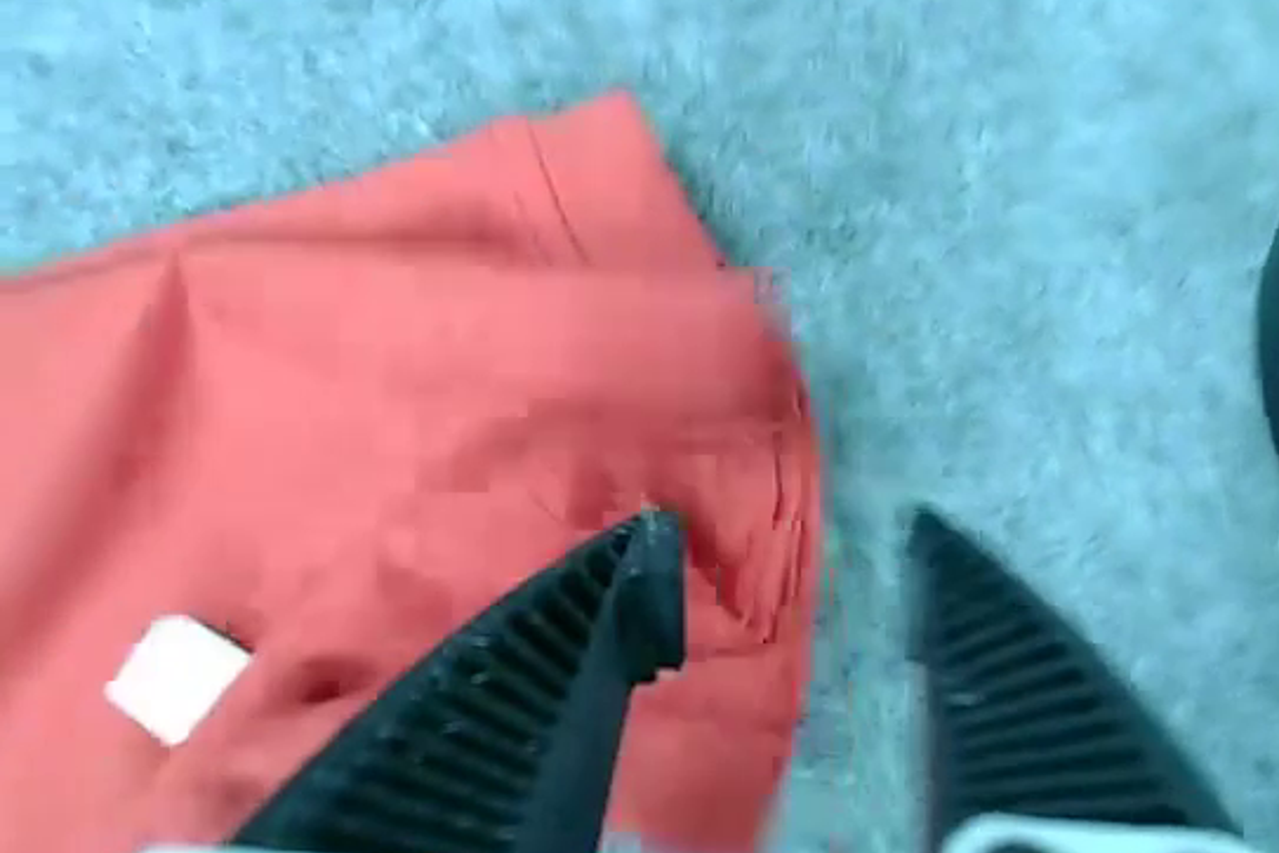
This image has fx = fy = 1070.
Q1. how wide the white tag near (177, 675) is (centimeters)?
A1. 1.8

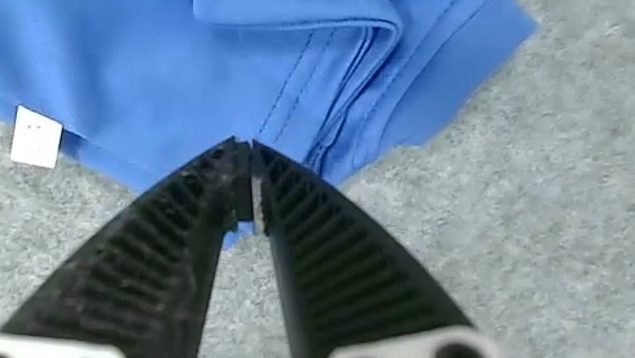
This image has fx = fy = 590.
Q2. how wide the small white tag near (35, 136) is (centimeters)?
A2. 1.6

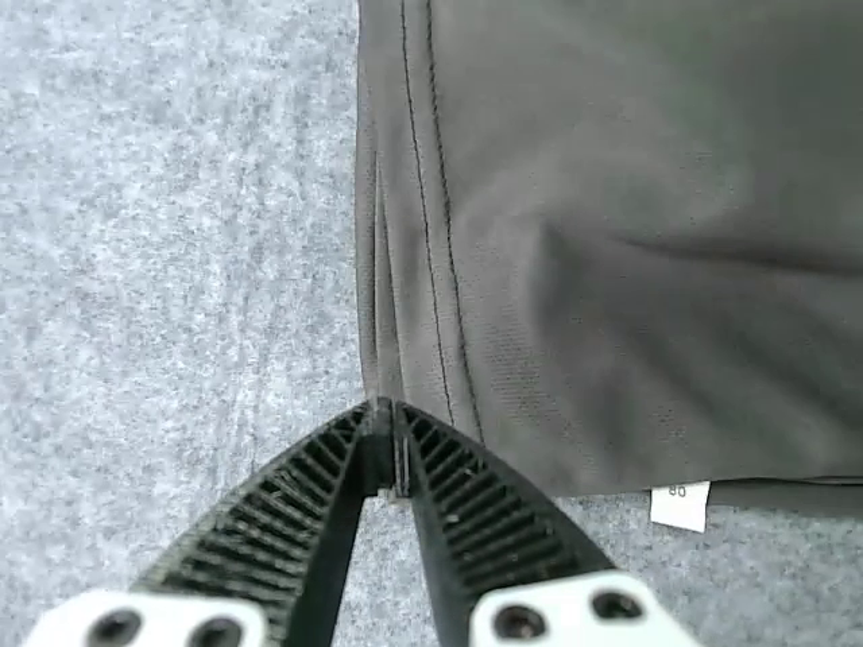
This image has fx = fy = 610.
Q3. how wide the white label near (678, 507) is (centimeters)?
A3. 1.5

